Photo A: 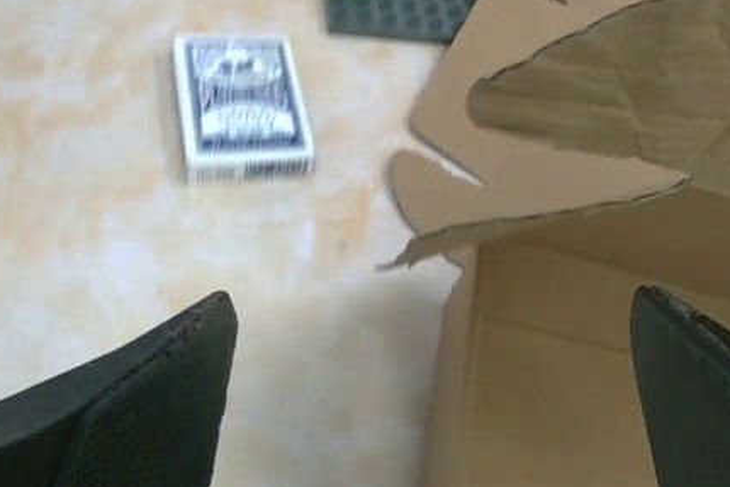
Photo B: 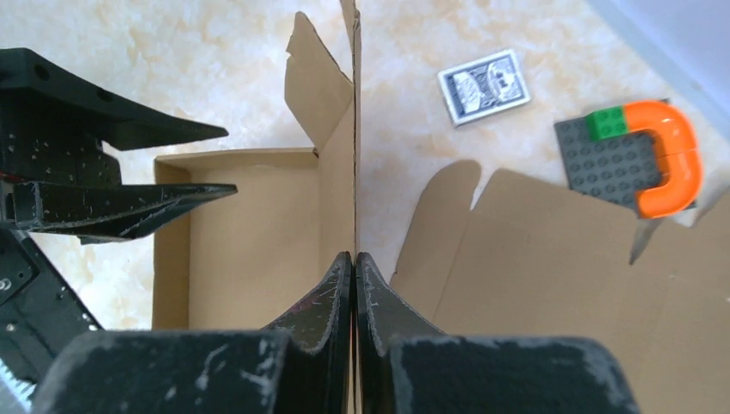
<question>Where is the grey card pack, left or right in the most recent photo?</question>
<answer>right</answer>
